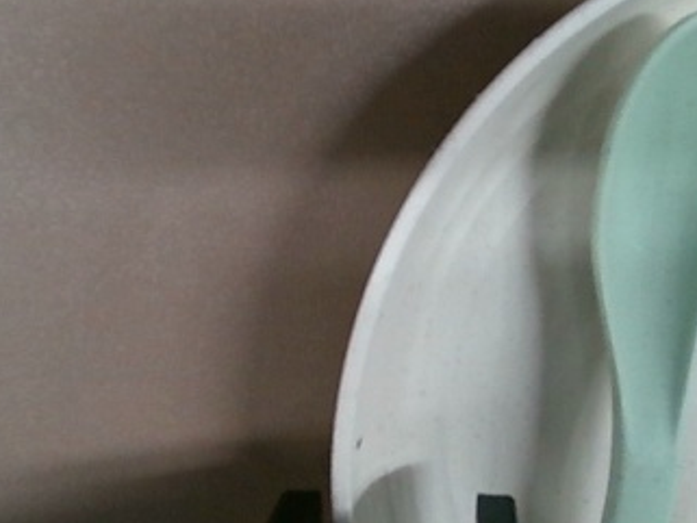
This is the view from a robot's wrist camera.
Of the surface at 574,350 and the surface at 74,50, which has the smaller depth?
A) the surface at 74,50 B) the surface at 574,350
Answer: A
how far away is the surface at 127,372 from the surface at 74,50
A) 0.059 meters B) 0.124 meters
Answer: A
Between the surface at 574,350 and the surface at 439,111, how far is it?
A) 0.038 meters B) 0.059 meters
Answer: B
If I drew a straight line from the surface at 682,417 to the surface at 283,70, how long would it be?
A) 0.116 meters B) 0.440 meters C) 0.226 meters
Answer: A
